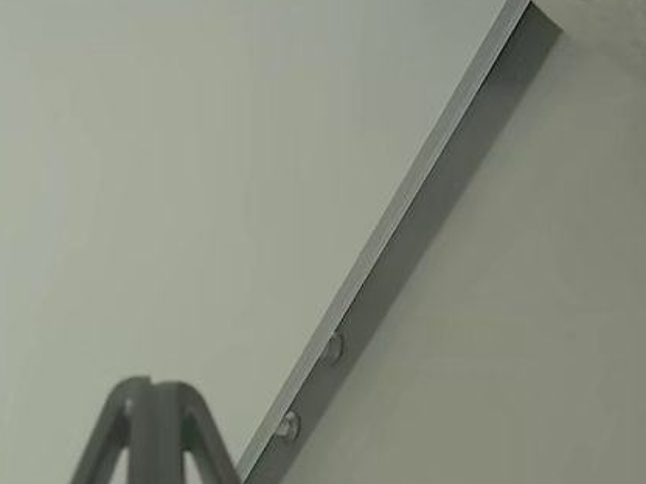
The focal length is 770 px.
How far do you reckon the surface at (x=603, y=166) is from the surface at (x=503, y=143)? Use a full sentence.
A straight line from the surface at (x=603, y=166) to the surface at (x=503, y=143) would be 11.4 centimetres long.
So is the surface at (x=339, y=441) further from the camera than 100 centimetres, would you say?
No
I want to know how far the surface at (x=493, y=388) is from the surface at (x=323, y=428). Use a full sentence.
The 3D distance between the surface at (x=493, y=388) and the surface at (x=323, y=428) comes to 23.0 centimetres.
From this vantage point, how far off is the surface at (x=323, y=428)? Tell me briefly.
The depth of the surface at (x=323, y=428) is 84.0 centimetres.
